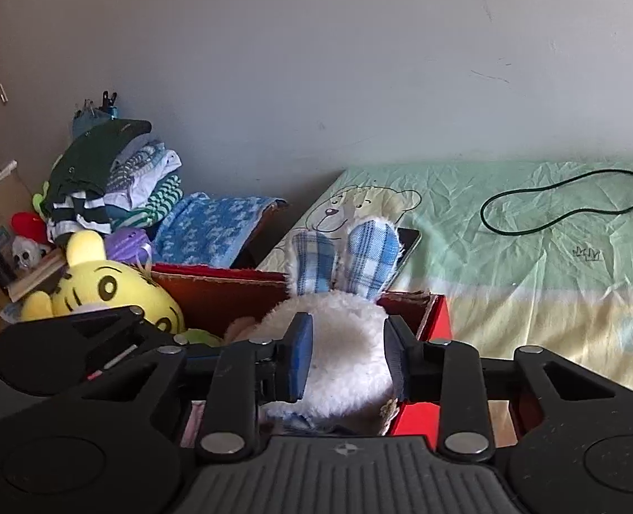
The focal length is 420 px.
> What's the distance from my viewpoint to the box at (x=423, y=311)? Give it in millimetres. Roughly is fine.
204
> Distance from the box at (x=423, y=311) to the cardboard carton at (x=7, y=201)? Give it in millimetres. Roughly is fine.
1249
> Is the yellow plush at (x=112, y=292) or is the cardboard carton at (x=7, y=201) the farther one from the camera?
cardboard carton
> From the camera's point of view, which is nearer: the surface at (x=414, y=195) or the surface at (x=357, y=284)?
surface at (x=357, y=284)
